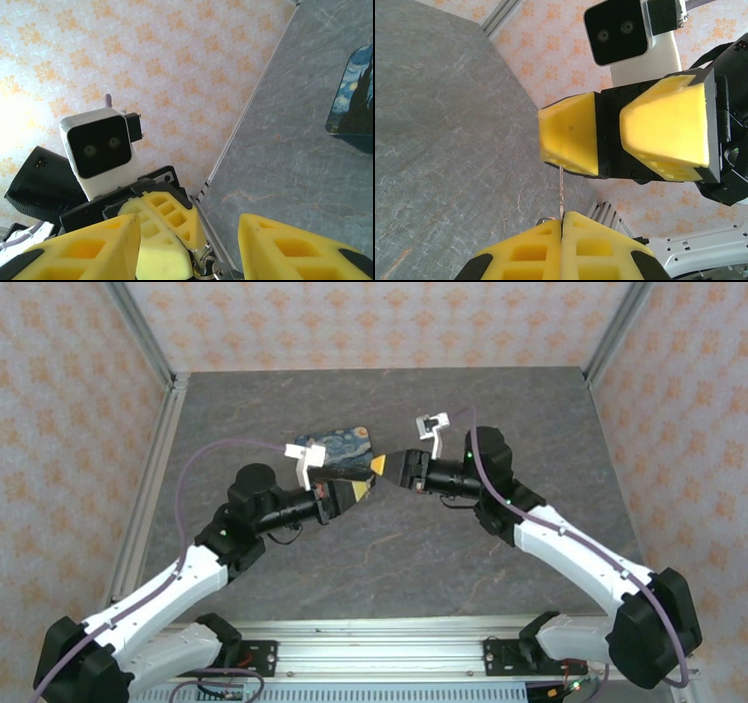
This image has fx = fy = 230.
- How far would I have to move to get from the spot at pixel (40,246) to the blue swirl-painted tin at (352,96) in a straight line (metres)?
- 0.347 m
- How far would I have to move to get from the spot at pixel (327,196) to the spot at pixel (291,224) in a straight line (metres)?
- 0.077 m
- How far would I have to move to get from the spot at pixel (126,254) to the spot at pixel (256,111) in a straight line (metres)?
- 0.585 m
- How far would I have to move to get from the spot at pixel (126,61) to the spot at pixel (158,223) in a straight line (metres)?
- 0.593 m
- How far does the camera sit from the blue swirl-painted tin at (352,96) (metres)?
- 0.289 m
